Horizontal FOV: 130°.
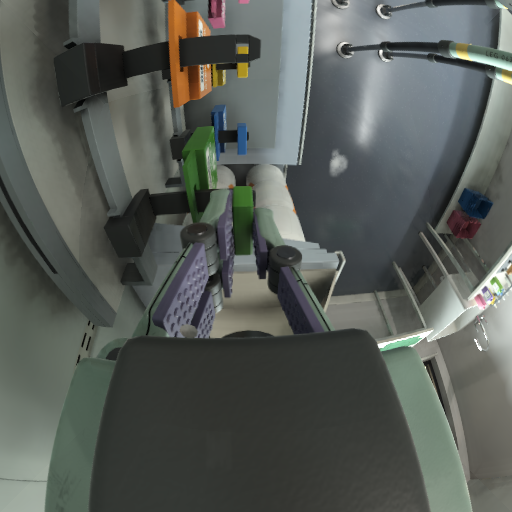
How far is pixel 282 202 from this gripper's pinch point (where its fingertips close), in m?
0.34

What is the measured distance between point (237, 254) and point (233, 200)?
0.04 m

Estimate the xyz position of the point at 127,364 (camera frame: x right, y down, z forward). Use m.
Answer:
(-0.014, 0.011, 0.019)

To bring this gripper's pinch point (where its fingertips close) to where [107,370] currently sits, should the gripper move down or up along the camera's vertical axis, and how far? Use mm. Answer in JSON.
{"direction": "down", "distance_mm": 37}

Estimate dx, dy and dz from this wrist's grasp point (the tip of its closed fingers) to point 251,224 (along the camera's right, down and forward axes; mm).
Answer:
(5, -6, 0)

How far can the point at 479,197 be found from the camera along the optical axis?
1082 mm

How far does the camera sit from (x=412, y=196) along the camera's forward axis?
1.43 metres

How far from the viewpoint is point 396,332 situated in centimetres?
202.1

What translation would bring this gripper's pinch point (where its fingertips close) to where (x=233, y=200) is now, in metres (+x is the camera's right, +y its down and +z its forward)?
(-0.005, -0.019, -0.006)

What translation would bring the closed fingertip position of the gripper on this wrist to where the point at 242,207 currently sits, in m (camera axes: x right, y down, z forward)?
(0.000, -0.014, -0.010)

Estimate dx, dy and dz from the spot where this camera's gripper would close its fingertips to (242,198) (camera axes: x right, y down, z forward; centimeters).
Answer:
(0.0, -2.0, -0.5)

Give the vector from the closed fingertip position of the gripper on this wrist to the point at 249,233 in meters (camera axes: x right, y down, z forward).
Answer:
(0.004, -0.001, 0.004)

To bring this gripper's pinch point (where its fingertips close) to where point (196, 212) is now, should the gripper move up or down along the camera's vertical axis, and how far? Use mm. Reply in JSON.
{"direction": "up", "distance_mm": 19}

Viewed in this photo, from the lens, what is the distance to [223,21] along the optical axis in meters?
0.19

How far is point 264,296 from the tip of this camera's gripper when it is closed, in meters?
0.19

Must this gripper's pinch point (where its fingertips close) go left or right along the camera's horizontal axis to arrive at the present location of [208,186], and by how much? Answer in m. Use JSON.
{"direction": "left", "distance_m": 0.031}

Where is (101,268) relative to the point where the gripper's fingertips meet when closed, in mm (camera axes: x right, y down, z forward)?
(-110, 22, 12)

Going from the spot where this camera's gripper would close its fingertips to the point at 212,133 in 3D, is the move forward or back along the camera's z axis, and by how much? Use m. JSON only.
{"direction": "forward", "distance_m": 0.064}

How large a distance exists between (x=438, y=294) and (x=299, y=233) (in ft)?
5.96
